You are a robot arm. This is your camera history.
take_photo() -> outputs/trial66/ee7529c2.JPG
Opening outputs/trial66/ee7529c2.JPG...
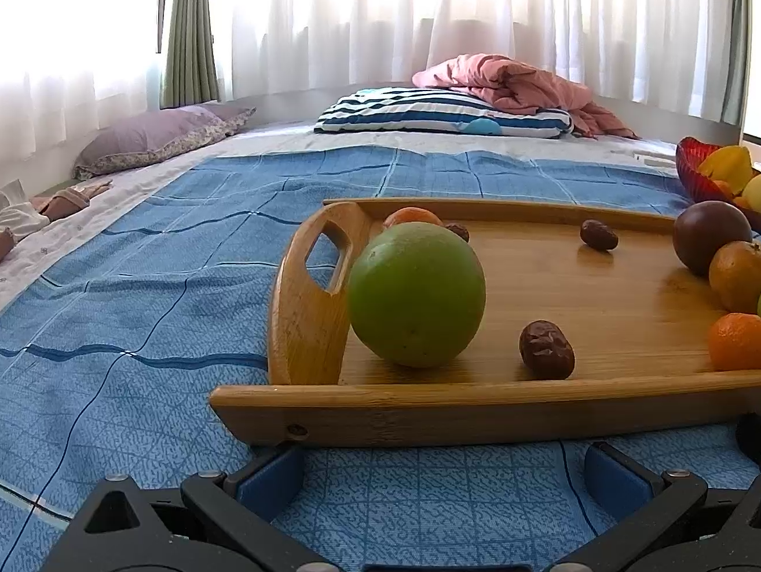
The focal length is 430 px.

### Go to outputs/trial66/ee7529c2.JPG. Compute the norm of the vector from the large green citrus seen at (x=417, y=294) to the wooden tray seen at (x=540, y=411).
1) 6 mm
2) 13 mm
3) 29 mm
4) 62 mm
4

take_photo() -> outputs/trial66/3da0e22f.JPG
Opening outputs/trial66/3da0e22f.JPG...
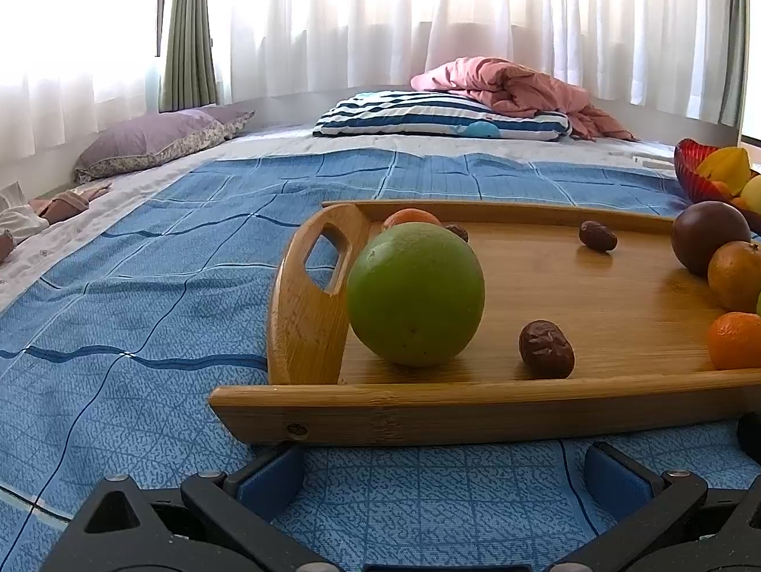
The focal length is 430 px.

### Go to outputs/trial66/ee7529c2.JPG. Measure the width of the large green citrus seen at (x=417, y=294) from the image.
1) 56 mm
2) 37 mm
1

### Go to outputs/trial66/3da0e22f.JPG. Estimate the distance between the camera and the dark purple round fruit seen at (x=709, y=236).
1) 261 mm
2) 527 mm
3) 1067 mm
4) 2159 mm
1

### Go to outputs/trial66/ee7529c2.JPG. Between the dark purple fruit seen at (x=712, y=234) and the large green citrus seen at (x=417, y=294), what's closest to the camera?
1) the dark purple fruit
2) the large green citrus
2

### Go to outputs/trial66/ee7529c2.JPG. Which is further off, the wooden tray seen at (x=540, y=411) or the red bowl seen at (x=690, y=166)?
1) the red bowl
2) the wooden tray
1

